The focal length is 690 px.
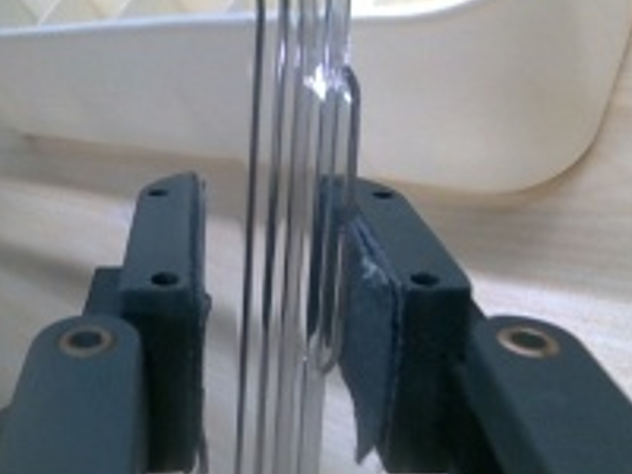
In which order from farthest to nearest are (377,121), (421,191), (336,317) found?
(421,191) > (377,121) > (336,317)

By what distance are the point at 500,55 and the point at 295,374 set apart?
9.3 centimetres

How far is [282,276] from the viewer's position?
10.1 centimetres

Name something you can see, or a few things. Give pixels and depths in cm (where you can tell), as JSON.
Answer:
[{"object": "lid", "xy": [58, 156]}, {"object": "tray", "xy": [485, 48], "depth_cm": 15.3}]

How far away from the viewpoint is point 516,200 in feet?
0.667

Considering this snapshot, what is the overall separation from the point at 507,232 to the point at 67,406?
159 mm

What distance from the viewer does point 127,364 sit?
6.5 centimetres

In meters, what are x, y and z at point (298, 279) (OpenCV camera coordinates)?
(-0.003, 0.006, 0.101)

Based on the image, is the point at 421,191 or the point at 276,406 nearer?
the point at 276,406

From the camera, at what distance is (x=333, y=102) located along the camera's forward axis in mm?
108

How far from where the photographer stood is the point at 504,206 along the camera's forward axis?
20.4cm

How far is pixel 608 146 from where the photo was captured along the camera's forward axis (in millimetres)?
203

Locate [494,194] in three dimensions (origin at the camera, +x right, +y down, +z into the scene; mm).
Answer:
(50, -13, 207)

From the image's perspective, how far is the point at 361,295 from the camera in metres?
0.088

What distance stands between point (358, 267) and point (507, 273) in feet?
0.368

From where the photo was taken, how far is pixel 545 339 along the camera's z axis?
0.077m

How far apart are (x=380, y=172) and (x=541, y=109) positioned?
5.5 cm
